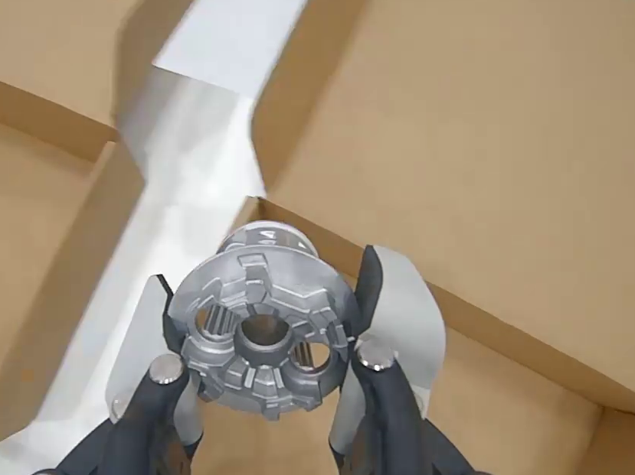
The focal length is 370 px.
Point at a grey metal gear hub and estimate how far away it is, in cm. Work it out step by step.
Pixel: (251, 313)
Endpoints: (203, 262), (325, 394)
Apparent span = √((325 − 203)² + (394 − 262)²) = 180 px
Physical span ≈ 5.6 cm
Distance from the camera = focal length × physical span ÷ apparent span = 370 × 5.6 ÷ 180 = 11.5 cm
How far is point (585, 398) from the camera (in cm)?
27.0
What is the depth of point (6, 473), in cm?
26.8
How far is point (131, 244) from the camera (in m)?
0.29
